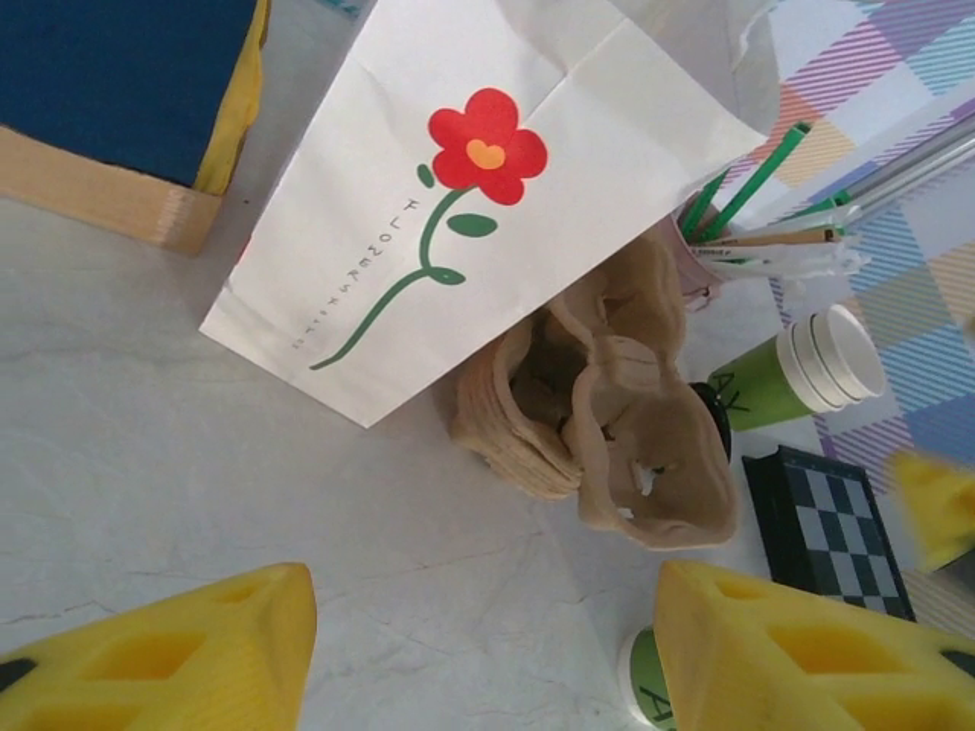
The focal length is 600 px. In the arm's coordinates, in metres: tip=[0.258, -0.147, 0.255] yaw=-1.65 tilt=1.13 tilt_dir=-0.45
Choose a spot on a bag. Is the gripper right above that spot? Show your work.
Bag: pixel (492, 143)
Spot straight below the gripper: (145, 683)
Offset right in the picture ≈ 0.023 m
Offset up in the picture ≈ 0.146 m
Picture right, in the arm's axes = (cos(yaw), sin(yaw)) = (cos(-1.65), sin(-1.65)) = (-0.079, -0.997)
Picture up, in the arm's axes = (-sin(yaw), cos(yaw)) = (0.997, -0.079)
Move = offset right × picture right + offset up × picture up = 0.023 × (-0.079, -0.997) + 0.146 × (0.997, -0.079) = (0.144, -0.034) m
Goal = tip + move = (0.258, -0.147) + (0.144, -0.034) = (0.402, -0.181) m
Length of the move = √(0.144² + (-0.034)²) = 0.148 m
Lined up (within 0.02 m)? 0.148 ≥ 0.02, so no
